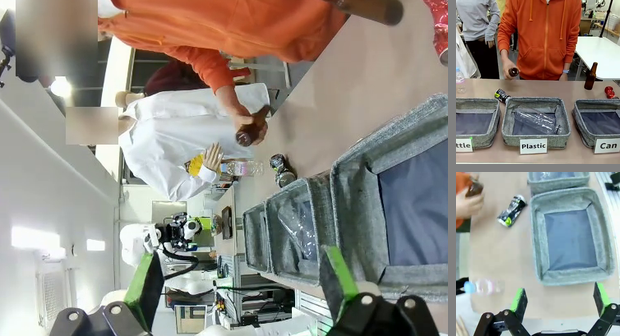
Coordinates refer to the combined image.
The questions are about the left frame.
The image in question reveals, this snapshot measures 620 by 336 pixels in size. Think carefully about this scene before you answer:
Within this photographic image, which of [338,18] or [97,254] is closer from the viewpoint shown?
[338,18]

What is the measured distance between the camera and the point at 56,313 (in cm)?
247.2

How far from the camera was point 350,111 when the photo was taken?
56.6 centimetres

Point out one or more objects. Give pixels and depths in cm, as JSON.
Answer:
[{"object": "Can basket", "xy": [356, 180], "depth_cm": 48.7}]

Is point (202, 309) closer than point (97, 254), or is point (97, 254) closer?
point (202, 309)

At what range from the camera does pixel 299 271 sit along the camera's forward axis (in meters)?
0.754

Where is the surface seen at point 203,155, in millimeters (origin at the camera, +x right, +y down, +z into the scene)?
(-97, -58, 1392)

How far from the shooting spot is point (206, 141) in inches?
51.89

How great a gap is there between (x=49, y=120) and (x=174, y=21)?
2969 millimetres

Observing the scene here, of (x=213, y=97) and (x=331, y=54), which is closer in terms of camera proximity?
(x=331, y=54)

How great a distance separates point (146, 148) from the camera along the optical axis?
129.0 cm

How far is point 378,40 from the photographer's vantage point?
0.454 meters

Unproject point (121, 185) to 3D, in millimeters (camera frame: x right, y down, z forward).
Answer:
(-1969, 323, 5486)

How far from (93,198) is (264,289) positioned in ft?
10.221

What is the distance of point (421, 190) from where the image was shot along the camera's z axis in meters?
0.358

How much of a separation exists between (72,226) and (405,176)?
378.7cm

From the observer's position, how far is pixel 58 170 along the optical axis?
3.140 meters

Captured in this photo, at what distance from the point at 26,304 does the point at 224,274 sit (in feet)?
6.155
